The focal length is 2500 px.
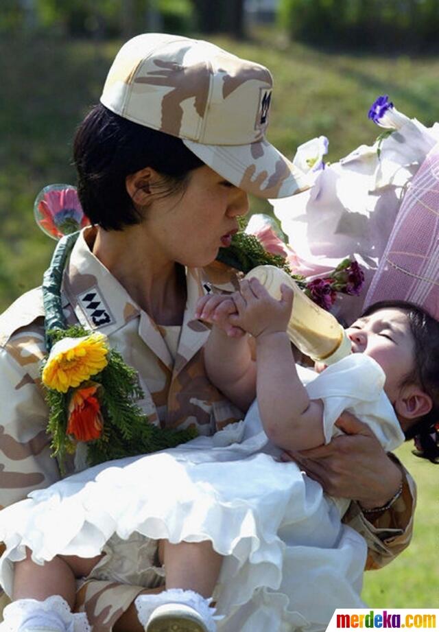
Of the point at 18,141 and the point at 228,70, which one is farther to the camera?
the point at 18,141

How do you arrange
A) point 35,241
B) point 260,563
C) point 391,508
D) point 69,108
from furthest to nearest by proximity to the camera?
1. point 69,108
2. point 35,241
3. point 391,508
4. point 260,563

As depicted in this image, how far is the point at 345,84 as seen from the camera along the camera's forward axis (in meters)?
27.5

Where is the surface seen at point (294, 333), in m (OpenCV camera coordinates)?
(0.20, 0.05, 6.71)

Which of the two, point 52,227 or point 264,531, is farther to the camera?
point 52,227

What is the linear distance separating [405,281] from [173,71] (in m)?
1.26

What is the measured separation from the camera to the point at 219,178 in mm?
6414

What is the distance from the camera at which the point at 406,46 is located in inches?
1344

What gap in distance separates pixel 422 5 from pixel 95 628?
2909 cm

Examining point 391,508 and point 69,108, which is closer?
point 391,508

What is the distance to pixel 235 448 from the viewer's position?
6316mm

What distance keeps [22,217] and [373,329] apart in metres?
15.2

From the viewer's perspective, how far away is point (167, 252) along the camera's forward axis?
21.6ft

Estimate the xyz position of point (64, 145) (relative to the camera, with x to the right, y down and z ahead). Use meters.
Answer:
(-1.47, -1.62, 23.75)

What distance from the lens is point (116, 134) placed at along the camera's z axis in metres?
6.36

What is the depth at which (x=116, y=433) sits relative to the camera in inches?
246

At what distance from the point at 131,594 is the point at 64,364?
568 millimetres

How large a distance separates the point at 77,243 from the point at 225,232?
1.61 feet

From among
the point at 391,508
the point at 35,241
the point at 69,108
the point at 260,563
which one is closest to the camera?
the point at 260,563

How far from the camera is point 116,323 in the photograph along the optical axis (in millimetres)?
6512

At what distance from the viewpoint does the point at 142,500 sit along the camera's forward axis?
18.7 ft

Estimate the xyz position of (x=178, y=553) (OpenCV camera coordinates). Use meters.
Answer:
(-0.09, 0.53, 5.58)

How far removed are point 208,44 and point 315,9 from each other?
94.4ft
